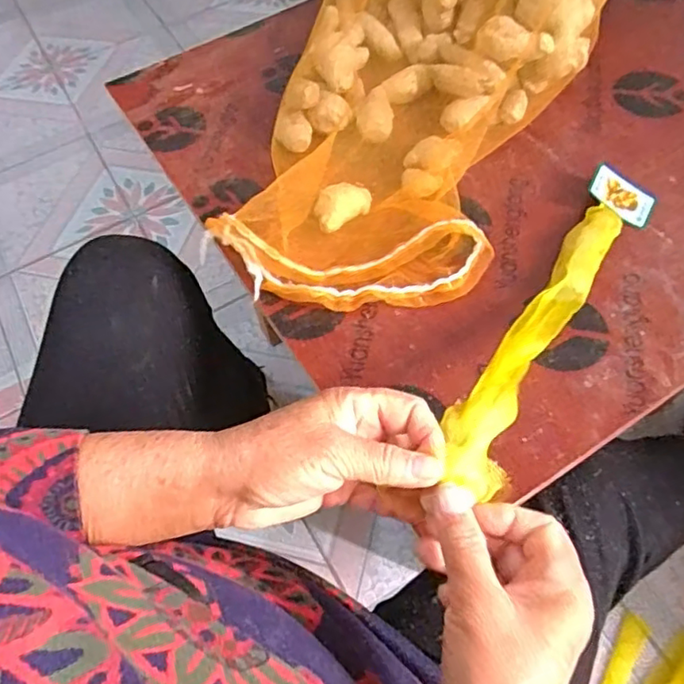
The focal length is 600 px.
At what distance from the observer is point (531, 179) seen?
554 mm

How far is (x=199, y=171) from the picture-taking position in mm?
585

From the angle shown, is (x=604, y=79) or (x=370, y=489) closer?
(x=370, y=489)

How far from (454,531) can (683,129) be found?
495 mm

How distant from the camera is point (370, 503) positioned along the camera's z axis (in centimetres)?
35.1

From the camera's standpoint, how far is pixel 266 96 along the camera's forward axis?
25.23 inches

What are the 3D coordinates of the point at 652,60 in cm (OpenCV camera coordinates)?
(33.0, -29.9, 63.5)

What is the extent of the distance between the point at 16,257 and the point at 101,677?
3.839 feet

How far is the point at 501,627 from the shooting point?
0.27 metres

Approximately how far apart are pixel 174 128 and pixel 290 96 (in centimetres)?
13.0

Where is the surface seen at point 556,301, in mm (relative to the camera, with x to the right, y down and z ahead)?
(161, -31, 450)

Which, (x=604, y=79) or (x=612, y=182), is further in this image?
(x=604, y=79)

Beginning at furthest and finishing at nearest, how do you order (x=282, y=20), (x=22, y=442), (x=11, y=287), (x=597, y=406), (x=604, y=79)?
(x=11, y=287) → (x=282, y=20) → (x=604, y=79) → (x=597, y=406) → (x=22, y=442)

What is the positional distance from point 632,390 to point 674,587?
0.54m

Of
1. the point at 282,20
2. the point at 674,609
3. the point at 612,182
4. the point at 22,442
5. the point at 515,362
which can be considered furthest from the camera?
the point at 674,609

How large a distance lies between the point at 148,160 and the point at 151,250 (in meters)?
0.87

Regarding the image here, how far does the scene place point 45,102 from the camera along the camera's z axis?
4.757 feet

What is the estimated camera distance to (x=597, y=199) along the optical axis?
509 millimetres

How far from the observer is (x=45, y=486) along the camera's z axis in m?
0.30

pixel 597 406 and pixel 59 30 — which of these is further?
pixel 59 30

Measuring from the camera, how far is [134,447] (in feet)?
1.02

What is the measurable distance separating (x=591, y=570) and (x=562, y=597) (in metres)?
0.22

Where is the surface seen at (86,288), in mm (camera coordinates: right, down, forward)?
(-211, -44, 494)
